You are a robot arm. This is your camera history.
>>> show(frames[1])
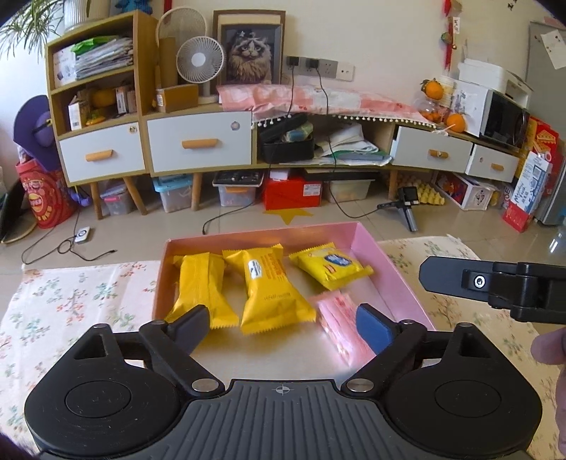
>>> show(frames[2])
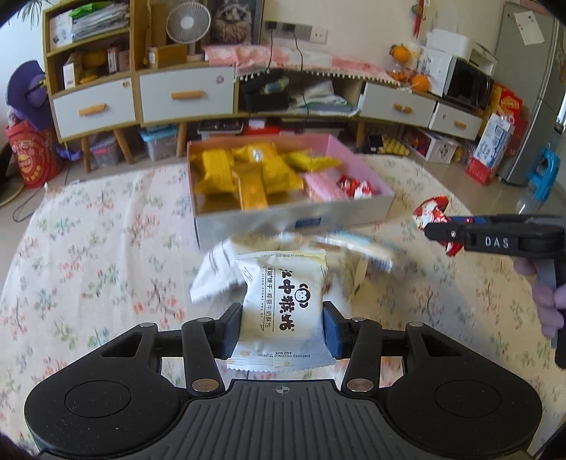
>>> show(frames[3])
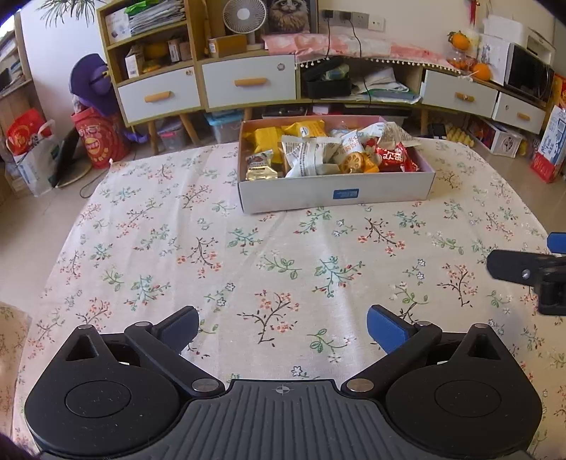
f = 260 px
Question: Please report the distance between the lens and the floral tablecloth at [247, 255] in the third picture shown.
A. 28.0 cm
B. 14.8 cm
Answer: A.

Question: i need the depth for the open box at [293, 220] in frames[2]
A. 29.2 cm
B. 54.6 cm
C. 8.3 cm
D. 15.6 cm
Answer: A.

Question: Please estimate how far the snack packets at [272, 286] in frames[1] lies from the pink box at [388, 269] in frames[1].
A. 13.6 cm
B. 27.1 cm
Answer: A.

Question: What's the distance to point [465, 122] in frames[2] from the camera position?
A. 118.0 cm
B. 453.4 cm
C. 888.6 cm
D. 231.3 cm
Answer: A.

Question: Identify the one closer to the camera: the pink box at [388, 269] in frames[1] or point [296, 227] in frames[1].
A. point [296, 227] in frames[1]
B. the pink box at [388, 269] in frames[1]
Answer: B.

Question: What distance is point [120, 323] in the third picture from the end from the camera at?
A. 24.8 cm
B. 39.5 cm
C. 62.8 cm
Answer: A.

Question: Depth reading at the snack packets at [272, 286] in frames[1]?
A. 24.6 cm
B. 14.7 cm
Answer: A.

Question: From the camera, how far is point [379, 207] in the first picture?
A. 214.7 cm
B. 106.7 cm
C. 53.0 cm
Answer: B.

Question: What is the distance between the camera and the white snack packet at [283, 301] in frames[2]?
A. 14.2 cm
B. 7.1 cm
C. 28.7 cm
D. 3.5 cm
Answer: A.

